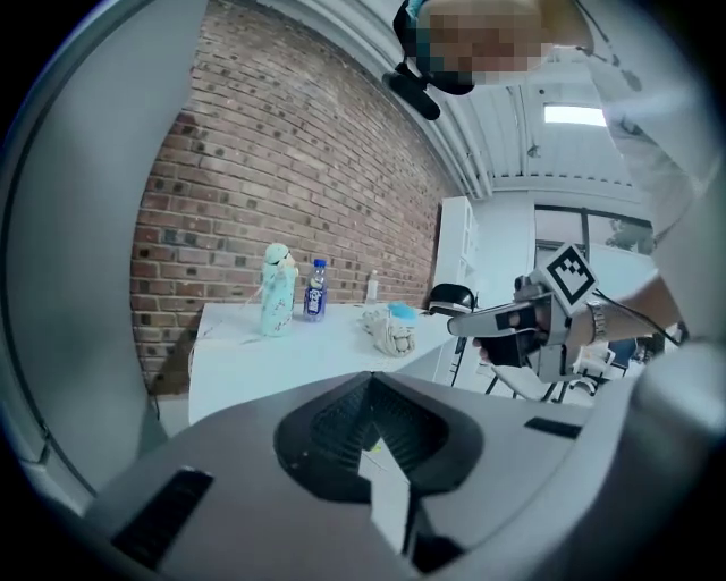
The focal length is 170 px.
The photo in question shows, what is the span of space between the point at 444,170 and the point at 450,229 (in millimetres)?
901

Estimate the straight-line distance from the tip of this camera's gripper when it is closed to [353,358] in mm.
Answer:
260

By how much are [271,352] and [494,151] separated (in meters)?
3.198

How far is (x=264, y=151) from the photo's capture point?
54.1cm

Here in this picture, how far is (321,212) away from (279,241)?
0.260 m

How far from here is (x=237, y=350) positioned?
11.00 inches

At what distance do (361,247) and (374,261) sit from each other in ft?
0.511

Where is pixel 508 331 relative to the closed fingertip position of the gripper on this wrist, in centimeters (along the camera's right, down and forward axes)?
(15.6, -0.6, 5.1)

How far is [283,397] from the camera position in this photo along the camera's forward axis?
71mm

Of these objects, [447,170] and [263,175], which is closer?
[263,175]

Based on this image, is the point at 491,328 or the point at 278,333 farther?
the point at 278,333

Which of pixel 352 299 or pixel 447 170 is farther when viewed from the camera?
pixel 447 170

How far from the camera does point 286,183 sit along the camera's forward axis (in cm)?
64.5

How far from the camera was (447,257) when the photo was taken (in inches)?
65.44

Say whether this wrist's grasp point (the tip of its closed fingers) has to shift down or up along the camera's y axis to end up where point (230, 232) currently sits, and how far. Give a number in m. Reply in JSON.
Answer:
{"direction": "up", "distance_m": 0.279}

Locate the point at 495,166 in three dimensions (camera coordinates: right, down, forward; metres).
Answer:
(2.022, -1.961, 1.950)

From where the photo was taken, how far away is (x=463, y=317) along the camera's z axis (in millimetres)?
197

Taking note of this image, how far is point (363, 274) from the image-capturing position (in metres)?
1.083

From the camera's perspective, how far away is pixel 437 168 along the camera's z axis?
166.5 cm

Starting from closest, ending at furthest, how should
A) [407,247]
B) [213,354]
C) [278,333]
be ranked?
[213,354] → [278,333] → [407,247]

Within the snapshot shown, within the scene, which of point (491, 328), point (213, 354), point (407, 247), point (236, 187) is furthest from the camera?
point (407, 247)

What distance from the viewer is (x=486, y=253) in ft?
7.662

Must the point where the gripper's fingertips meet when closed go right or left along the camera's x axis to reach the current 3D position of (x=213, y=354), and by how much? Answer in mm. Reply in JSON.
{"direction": "left", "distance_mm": 283}

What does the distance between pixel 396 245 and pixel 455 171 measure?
6.224ft

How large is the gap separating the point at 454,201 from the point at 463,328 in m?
1.933

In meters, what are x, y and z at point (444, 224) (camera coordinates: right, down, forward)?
(0.843, -0.725, 1.691)

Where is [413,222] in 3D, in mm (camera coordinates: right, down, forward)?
(416, -598, 1417)
